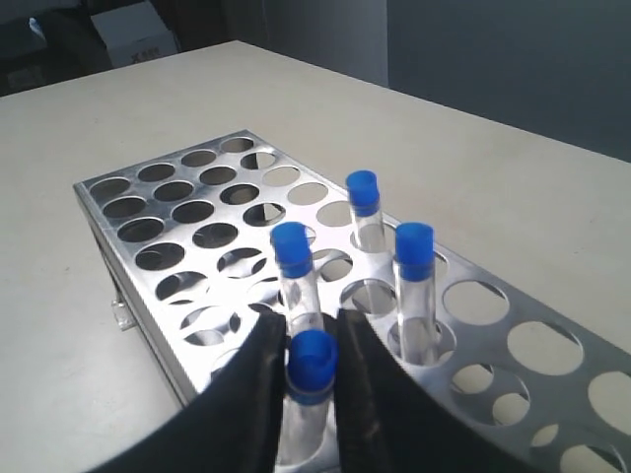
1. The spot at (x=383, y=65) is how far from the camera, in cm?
Its depth is about 110.9 centimetres.
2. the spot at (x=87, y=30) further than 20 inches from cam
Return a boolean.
true
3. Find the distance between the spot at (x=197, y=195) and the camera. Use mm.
That's 257 millimetres.
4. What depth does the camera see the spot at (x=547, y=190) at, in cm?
The spot at (x=547, y=190) sits about 38.5 centimetres away.
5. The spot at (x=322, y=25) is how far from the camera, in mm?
Around 1274 millimetres.
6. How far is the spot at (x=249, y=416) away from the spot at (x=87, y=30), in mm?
Somewhere around 1653 millimetres.
